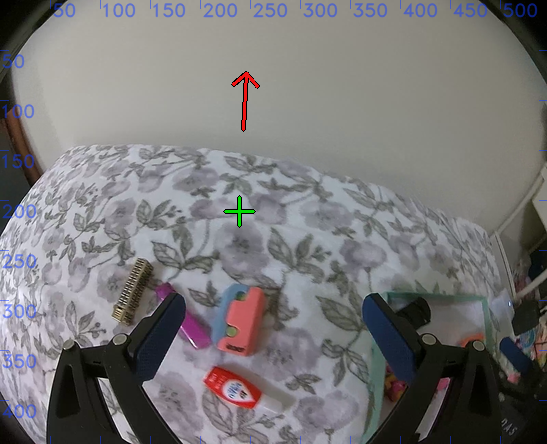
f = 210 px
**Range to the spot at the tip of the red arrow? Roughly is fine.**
10 inches.

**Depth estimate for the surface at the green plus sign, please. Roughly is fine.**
11 inches.

